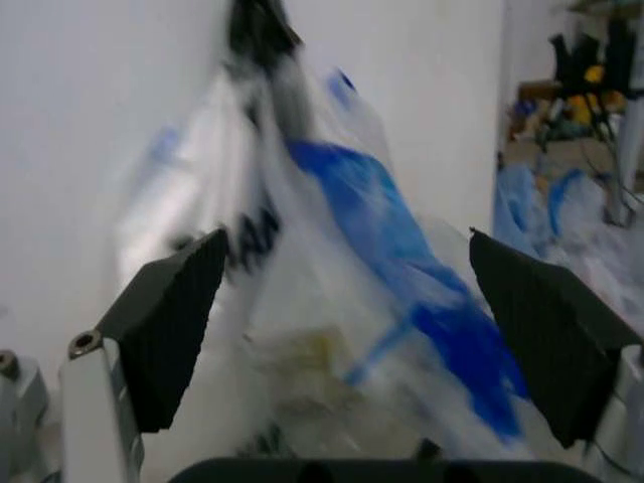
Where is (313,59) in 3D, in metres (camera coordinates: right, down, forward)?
(-0.008, -0.152, 0.360)

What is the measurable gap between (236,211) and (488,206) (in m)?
0.519

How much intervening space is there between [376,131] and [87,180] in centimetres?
30.0

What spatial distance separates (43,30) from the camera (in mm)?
235

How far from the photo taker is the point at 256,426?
294 mm

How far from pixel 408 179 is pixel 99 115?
375 millimetres

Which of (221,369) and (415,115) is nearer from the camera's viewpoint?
(221,369)

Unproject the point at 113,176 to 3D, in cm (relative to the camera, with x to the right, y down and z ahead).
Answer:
(-17.4, -4.2, 27.1)

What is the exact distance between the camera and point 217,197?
10.85 inches

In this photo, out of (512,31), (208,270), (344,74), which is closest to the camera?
(208,270)

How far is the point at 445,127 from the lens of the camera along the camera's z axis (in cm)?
50.9

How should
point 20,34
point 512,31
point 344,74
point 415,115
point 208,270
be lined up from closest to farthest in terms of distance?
point 208,270
point 20,34
point 344,74
point 415,115
point 512,31

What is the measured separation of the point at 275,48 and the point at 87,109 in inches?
6.17

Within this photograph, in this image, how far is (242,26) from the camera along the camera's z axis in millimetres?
286

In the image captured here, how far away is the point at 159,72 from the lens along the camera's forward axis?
27.9 centimetres

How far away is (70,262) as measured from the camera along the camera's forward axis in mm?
263

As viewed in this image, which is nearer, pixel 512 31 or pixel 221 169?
pixel 221 169

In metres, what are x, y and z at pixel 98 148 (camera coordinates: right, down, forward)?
(-0.181, -0.058, 0.262)

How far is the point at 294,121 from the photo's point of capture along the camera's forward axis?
297 mm

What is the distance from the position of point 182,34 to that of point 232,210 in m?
0.127

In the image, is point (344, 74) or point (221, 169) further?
point (344, 74)

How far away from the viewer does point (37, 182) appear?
0.244 meters

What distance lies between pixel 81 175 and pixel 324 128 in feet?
0.698
